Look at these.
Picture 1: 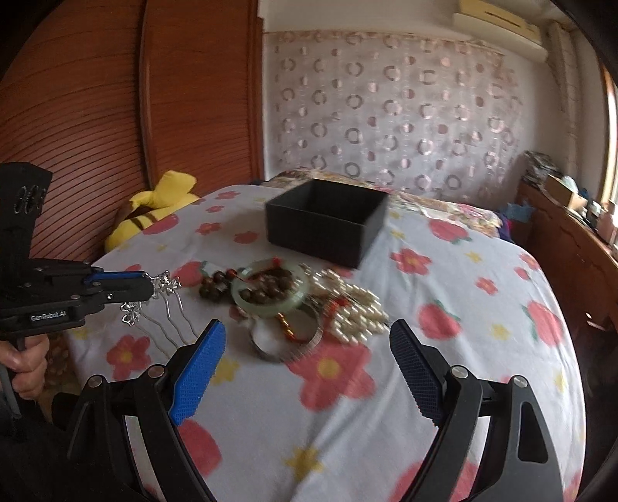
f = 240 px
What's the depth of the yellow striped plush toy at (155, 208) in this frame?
25.4 inches
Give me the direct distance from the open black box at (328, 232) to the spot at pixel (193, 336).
6.8 inches
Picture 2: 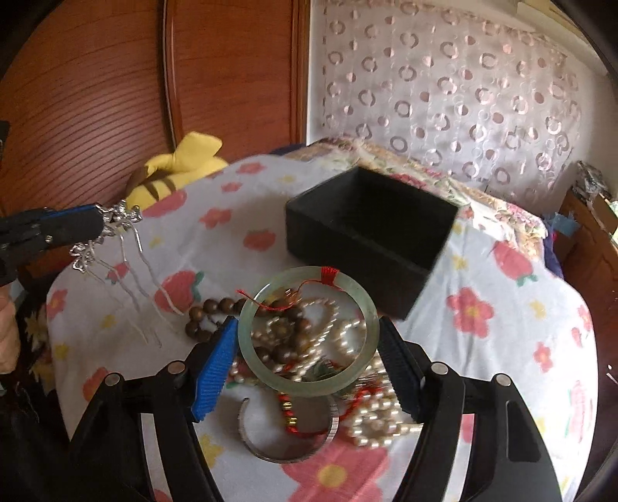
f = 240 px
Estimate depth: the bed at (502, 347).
5.9 inches
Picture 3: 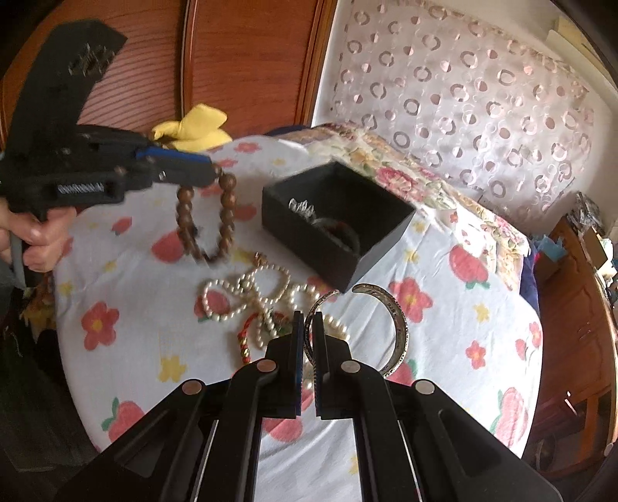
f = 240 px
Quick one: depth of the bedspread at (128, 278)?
8.0 inches
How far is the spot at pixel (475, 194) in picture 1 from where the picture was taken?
65.0 inches
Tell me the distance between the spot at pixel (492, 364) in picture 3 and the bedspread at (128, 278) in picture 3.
16.6 inches
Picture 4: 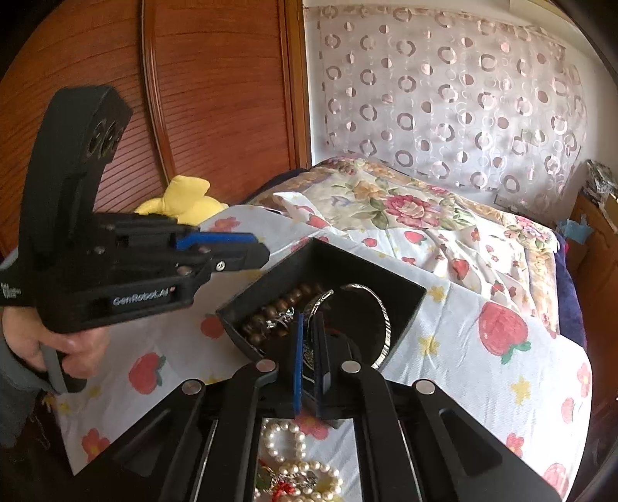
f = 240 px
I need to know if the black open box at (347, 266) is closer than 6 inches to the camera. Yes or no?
no
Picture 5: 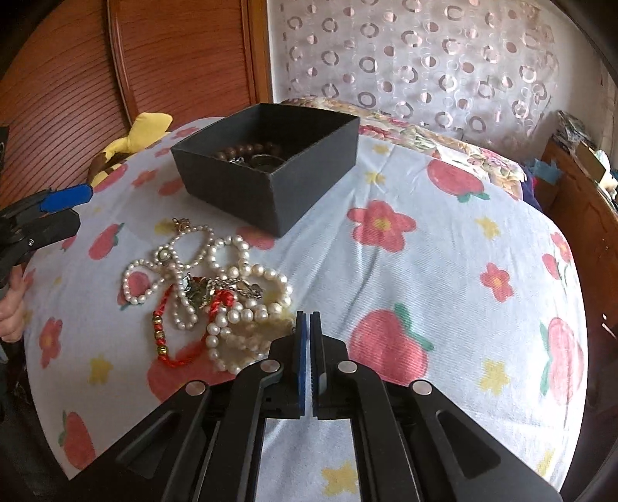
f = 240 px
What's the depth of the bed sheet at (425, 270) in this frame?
6.0 inches
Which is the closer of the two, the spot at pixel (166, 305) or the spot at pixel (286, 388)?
the spot at pixel (286, 388)
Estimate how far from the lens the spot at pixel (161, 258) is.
6.4 inches
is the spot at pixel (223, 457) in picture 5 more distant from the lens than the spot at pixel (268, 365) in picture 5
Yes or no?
no
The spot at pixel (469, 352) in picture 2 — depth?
6.0 inches
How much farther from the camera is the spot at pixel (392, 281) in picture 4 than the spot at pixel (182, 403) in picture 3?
5.6 inches
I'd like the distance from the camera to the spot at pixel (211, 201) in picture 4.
26.7 inches
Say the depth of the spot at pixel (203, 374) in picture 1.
3.2 inches
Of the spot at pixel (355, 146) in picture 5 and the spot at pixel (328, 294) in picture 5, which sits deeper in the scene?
the spot at pixel (355, 146) in picture 5
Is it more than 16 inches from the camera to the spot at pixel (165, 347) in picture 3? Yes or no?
no
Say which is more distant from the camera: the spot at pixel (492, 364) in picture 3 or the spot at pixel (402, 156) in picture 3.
the spot at pixel (402, 156) in picture 3
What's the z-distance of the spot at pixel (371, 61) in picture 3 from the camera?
56.3 inches
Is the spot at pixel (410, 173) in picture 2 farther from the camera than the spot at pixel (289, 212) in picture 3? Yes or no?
yes
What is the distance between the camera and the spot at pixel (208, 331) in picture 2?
6.4 inches
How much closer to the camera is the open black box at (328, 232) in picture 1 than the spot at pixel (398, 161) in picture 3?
35.5 inches
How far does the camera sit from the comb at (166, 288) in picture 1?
6.8 inches
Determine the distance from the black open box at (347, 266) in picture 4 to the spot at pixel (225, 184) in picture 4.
34.9 inches
